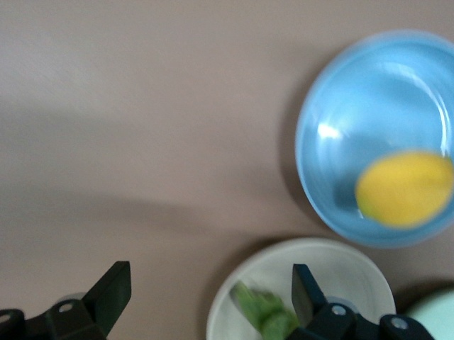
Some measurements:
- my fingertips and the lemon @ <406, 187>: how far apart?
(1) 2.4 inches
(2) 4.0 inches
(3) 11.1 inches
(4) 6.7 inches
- 4
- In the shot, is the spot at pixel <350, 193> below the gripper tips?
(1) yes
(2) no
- 2
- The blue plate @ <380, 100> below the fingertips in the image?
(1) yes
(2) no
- 2
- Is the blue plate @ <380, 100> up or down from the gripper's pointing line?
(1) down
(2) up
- 2
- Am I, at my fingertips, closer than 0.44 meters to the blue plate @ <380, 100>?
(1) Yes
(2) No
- 1
